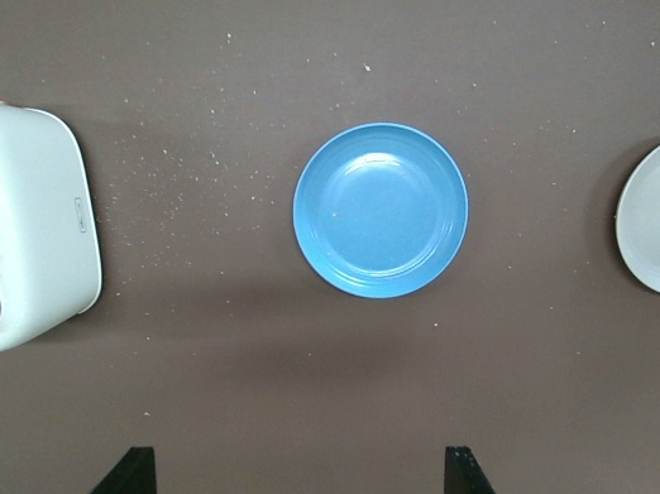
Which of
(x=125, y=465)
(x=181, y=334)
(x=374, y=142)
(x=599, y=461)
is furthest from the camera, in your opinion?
(x=599, y=461)

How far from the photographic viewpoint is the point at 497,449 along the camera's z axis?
25.05 inches

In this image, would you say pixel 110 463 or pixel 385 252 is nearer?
pixel 385 252

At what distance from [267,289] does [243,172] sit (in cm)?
14.2

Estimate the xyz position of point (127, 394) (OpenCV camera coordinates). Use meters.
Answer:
(-0.256, 0.187, 0.607)

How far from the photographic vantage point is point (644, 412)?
2.081 ft

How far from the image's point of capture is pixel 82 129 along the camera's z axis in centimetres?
55.6

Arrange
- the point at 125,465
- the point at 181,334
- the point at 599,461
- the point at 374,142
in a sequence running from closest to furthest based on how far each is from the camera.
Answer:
the point at 125,465 < the point at 374,142 < the point at 181,334 < the point at 599,461

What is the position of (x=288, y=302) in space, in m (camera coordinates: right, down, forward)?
(-0.050, 0.068, 0.596)

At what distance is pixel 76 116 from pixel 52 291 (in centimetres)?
20.9

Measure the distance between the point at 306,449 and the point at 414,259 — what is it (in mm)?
285

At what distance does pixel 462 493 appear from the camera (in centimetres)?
12.3

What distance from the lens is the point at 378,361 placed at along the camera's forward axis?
61.2 centimetres

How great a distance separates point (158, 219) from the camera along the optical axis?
57.4 cm

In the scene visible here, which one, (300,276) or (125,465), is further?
(300,276)

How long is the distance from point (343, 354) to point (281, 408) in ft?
0.35

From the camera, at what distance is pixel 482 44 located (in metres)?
0.56

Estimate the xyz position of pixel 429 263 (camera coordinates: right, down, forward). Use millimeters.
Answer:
(117, 20, 577)

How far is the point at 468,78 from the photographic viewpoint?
0.56 metres

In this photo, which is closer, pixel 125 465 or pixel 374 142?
pixel 125 465

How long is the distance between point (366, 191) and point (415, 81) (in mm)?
135

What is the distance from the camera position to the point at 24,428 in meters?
0.61

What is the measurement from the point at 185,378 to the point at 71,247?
21.3 cm
